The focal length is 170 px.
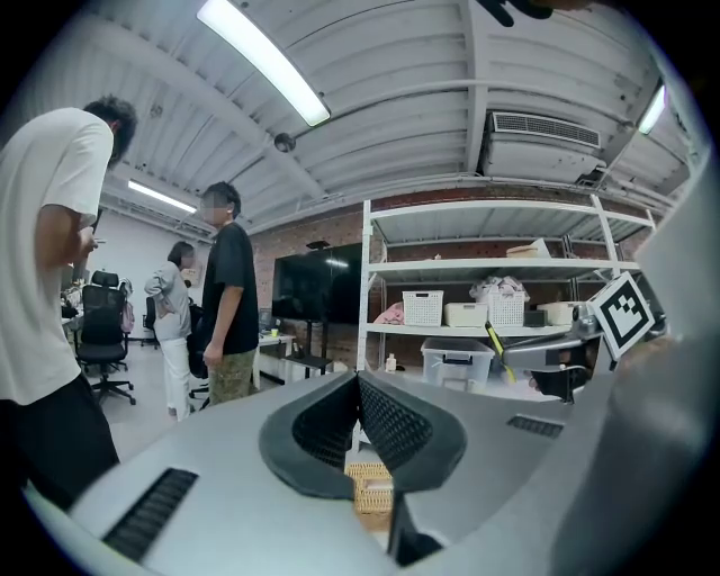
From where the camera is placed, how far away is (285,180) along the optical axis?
2148mm

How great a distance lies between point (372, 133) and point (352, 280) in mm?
1579

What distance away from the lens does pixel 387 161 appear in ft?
5.846

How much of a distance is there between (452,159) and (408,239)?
1201mm

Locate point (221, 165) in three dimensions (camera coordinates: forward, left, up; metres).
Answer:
(1.659, 1.893, 1.749)

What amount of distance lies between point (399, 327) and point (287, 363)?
169.1 cm

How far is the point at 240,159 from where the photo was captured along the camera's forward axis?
1.624 meters

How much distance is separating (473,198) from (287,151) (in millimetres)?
1965

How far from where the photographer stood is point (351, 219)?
2.116 meters

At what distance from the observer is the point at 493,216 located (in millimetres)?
1040

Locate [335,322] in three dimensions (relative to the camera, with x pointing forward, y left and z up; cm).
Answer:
(147.3, 18.7, -27.7)

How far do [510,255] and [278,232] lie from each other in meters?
3.105

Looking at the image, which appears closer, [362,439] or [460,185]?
[362,439]

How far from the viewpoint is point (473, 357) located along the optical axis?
0.820 metres

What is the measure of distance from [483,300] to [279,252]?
2.747 meters

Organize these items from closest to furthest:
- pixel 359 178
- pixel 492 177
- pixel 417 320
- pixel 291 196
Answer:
pixel 417 320, pixel 492 177, pixel 359 178, pixel 291 196

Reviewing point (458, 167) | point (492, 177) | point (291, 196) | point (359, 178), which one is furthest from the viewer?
point (291, 196)

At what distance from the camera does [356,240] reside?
6.708 feet

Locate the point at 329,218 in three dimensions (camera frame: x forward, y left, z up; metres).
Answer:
(2.275, 0.395, 1.025)

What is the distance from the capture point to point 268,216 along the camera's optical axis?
9.936ft

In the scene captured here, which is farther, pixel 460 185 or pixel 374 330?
pixel 460 185

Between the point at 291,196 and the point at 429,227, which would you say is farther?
the point at 291,196

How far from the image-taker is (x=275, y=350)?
2.272 m
